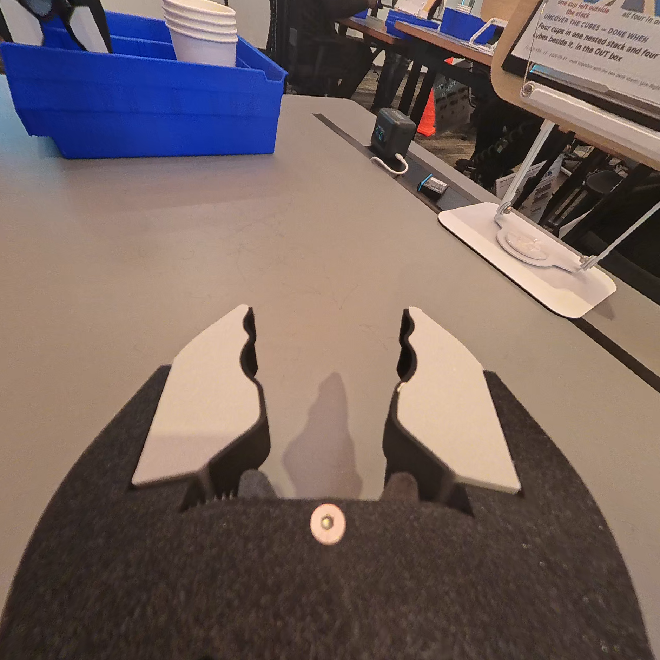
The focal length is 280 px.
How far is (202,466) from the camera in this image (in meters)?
0.061

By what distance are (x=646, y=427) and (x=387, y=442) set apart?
0.321 m

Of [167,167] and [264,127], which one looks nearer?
[167,167]

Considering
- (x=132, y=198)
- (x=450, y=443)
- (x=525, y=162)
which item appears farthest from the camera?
(x=525, y=162)

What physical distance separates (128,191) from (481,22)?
2350 mm

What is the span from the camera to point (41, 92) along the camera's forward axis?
27.8 cm

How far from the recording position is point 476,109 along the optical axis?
229.2cm

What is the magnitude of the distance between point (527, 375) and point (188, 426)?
0.959 ft

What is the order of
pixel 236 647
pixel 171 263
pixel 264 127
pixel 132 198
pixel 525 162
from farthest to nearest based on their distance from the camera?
pixel 264 127, pixel 525 162, pixel 132 198, pixel 171 263, pixel 236 647

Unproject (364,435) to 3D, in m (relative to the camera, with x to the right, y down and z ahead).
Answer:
(0.025, 0.074, 0.200)

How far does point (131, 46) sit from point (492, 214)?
1.975 ft

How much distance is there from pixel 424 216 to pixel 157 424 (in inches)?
17.18

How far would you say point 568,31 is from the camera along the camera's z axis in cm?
27.6

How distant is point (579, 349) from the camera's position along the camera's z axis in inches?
11.76

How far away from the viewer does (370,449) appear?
0.195 m

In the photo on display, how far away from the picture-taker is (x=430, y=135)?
3.289m

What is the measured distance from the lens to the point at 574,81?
27.8 cm

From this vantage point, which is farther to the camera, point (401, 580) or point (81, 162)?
point (81, 162)

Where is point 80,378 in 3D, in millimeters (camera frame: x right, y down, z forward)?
(-165, 32, 187)

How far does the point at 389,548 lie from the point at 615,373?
0.369m

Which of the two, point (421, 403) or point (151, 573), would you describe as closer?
point (151, 573)

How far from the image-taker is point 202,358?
0.092m

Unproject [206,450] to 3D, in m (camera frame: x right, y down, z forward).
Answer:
(-0.028, 0.027, 0.065)
